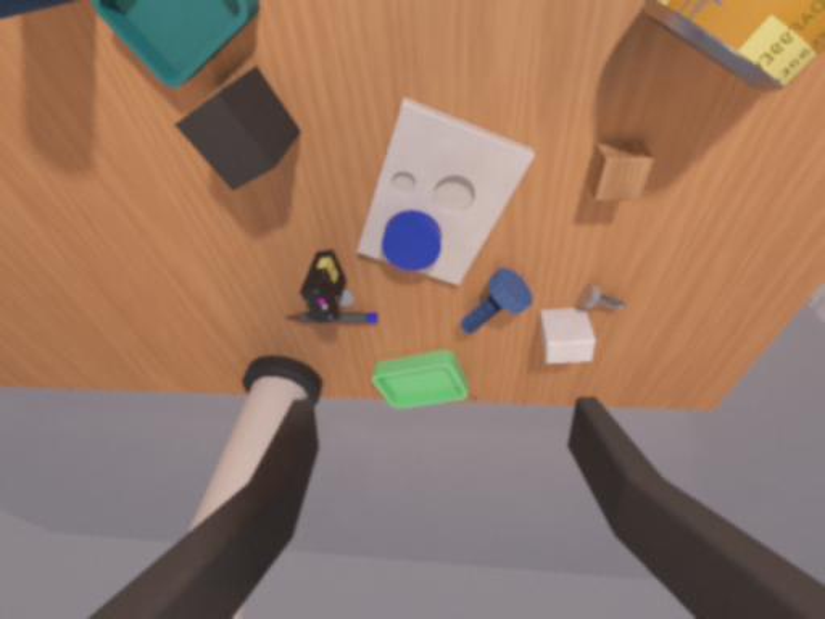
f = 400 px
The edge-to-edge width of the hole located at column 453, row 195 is 0.030 meters.
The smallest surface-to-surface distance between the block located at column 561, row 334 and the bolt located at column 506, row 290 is 0.031 meters.
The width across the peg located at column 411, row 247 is 0.044 meters.
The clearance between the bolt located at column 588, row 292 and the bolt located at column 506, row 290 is 0.044 meters.
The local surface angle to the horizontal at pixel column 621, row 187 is 0°.
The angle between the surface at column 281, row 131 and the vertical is 0°.
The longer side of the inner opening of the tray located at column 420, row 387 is 0.082 meters.
